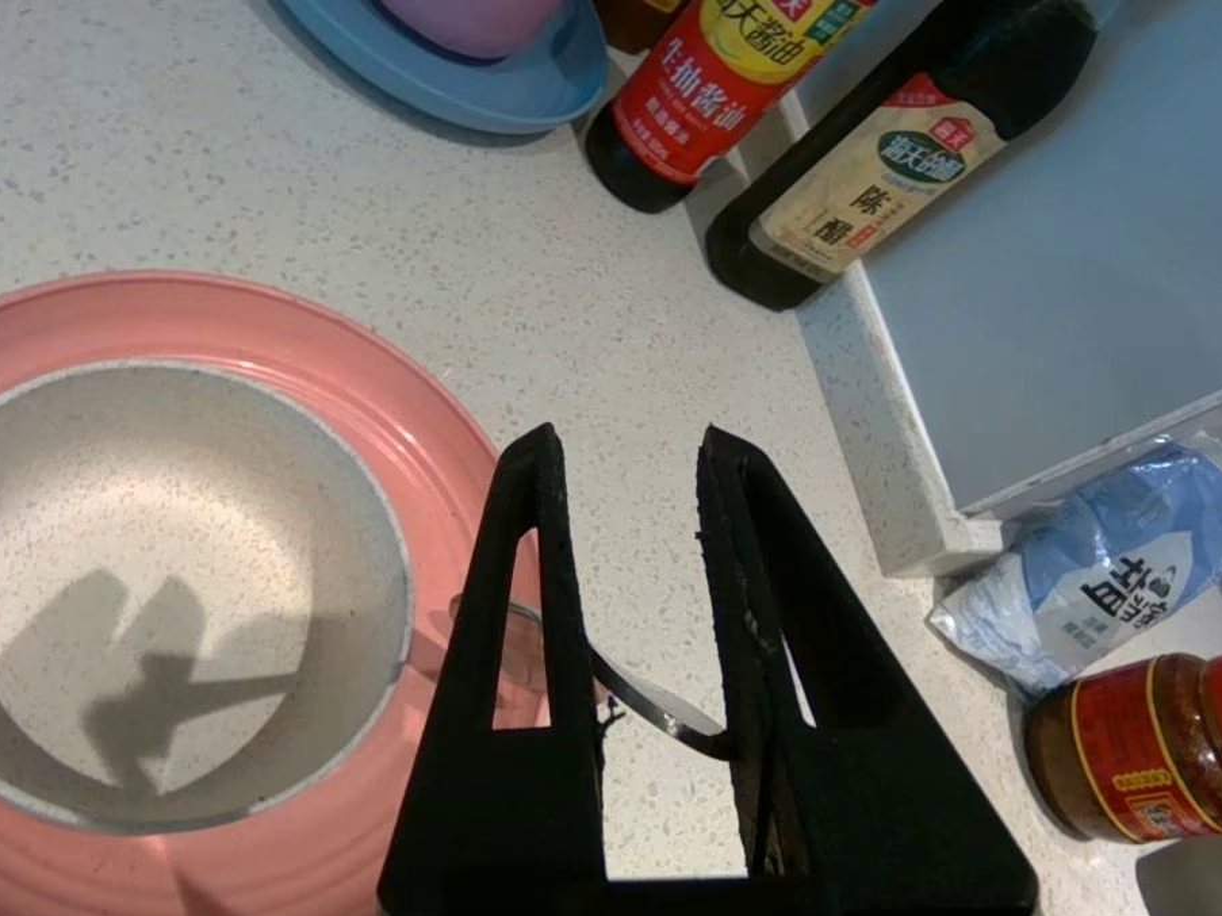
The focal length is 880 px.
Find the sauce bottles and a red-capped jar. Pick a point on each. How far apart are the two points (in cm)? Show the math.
Sauce bottles: at (716, 102), depth ≈ 41.7 cm
Red-capped jar: at (1187, 746), depth ≈ 39.8 cm
Gap in the image plane ≈ 37.2 cm
Depth gap = 41.7 - 39.8 = 1.9 cm
Distance = √(gap in the image plane² + depth gap²) = √(37.2² + 1.9²) = 37.2 cm
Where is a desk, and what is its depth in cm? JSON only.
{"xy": [578, 311], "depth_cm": 40.9}
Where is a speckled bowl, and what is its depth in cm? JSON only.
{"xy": [145, 597], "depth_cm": 24.7}
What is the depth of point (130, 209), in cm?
30.1
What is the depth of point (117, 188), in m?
0.301
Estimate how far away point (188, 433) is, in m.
0.258
